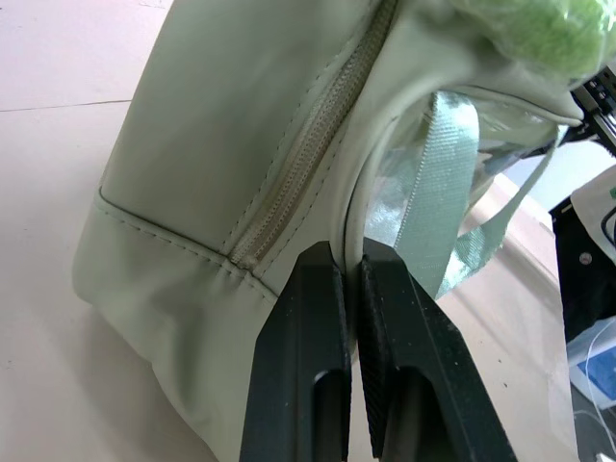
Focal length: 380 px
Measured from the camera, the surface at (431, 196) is 0.104 meters away.
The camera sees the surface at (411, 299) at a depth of 0.068 meters.
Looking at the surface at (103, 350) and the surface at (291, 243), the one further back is the surface at (103, 350).
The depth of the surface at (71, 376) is 0.137 meters.
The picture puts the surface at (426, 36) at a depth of 0.086 meters.
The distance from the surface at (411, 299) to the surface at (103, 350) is 0.130 meters.
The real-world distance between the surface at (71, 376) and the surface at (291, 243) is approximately 0.102 meters.
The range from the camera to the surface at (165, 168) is 0.108 meters.
